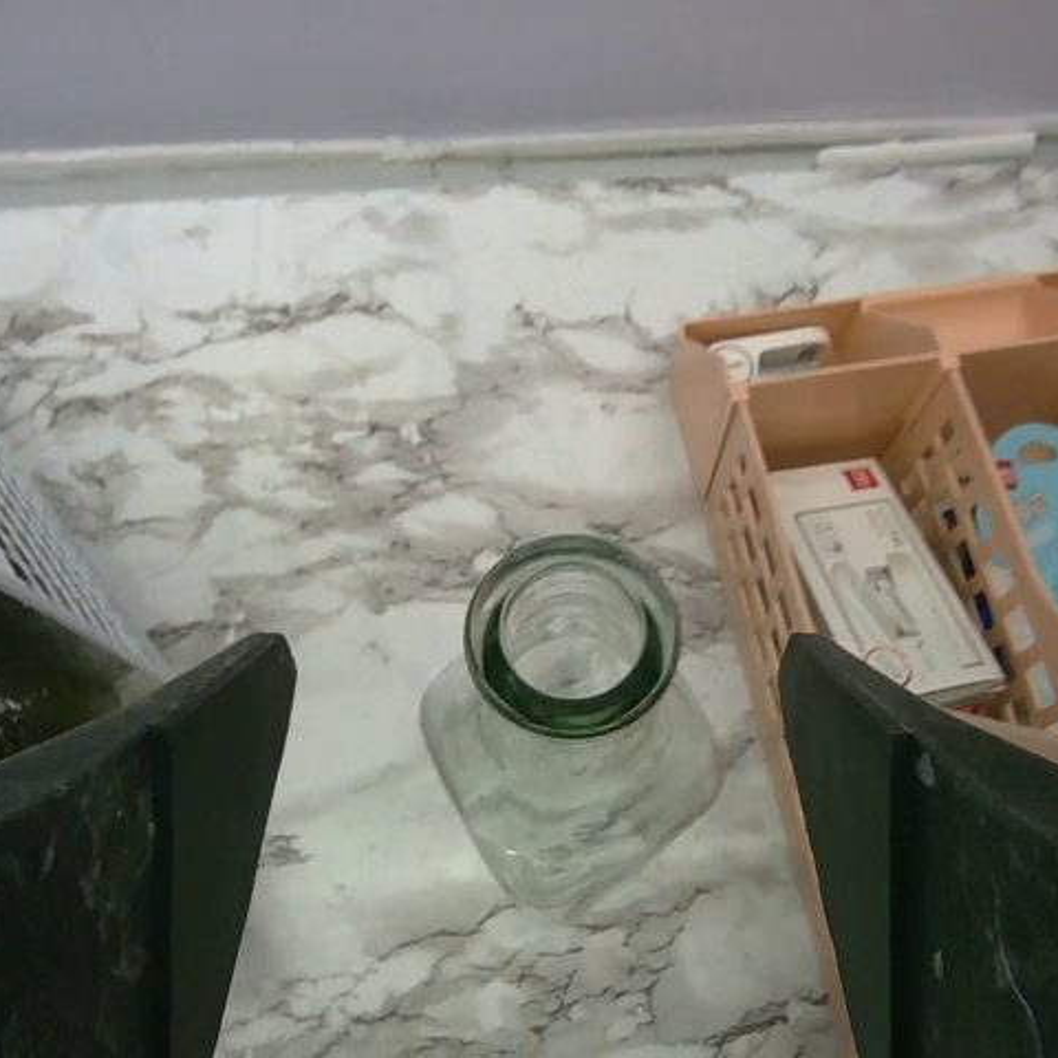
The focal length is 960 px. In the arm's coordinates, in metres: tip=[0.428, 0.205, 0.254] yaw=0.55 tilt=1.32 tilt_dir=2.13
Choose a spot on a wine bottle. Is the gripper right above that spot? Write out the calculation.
Wine bottle: at (20, 684)
Spot straight below the gripper: (567, 857)
Offset right in the image ≈ -0.181 m
Offset up in the image ≈ 0.047 m
Image right, in the arm's axes = (cos(yaw), sin(yaw)) = (cos(0.55), sin(0.55)) = (0.853, 0.523)
Image up, in the arm's axes = (-sin(yaw), cos(yaw)) = (-0.523, 0.853)
Move = offset right · image right + offset up · image up = -0.181 · (0.853, 0.523) + 0.047 · (-0.523, 0.853) = (-0.179, -0.055) m
New position = tip + move = (0.428, 0.205) + (-0.179, -0.055) = (0.249, 0.150) m
Distance to move = √((-0.179)² + (-0.055)²) = 0.187 m
Lined up (within 0.02 m)? 0.187 ≥ 0.02, so no
